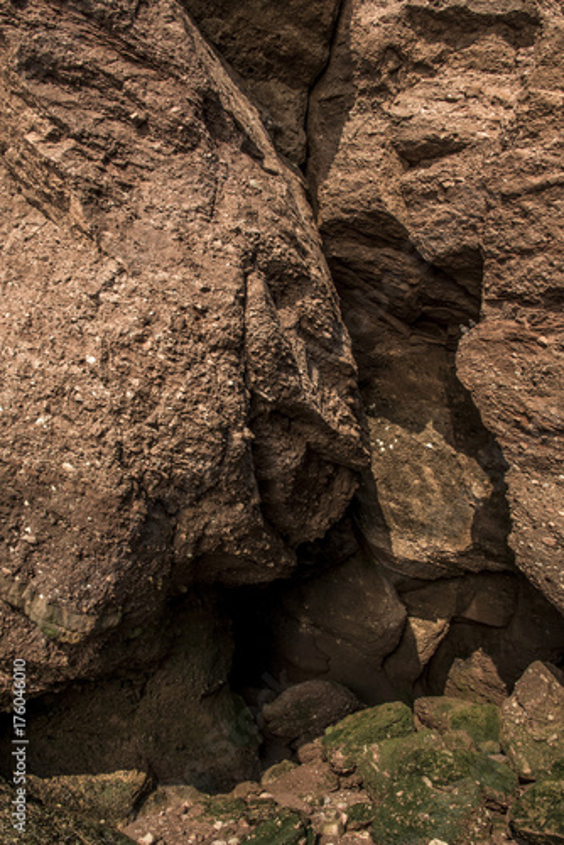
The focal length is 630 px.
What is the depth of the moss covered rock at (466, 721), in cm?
278.1
